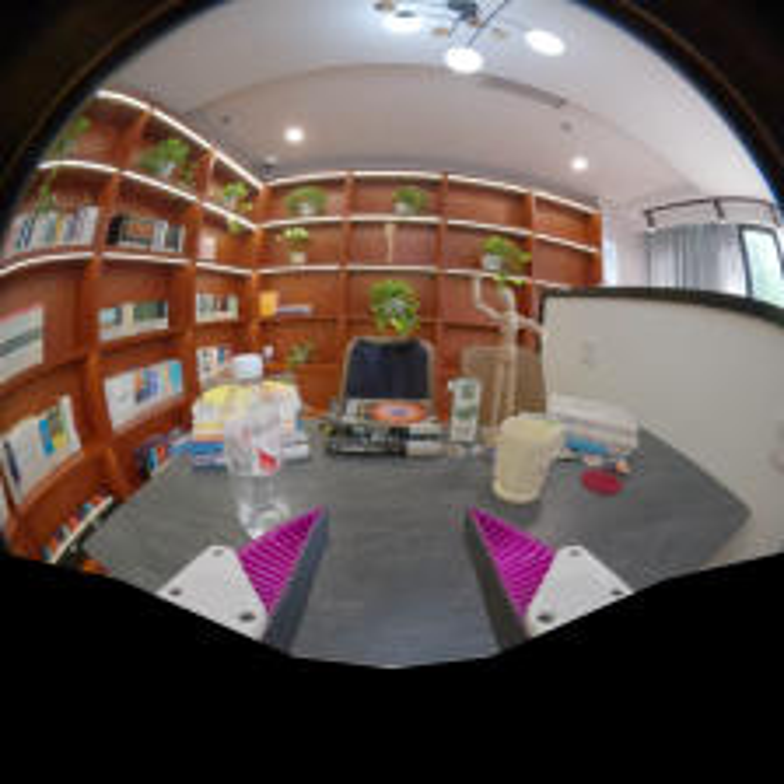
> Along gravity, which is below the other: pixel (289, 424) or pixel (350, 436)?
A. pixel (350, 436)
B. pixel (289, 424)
A
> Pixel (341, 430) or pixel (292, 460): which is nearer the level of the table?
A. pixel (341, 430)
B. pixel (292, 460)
B
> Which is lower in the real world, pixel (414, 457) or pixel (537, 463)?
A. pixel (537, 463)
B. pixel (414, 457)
B
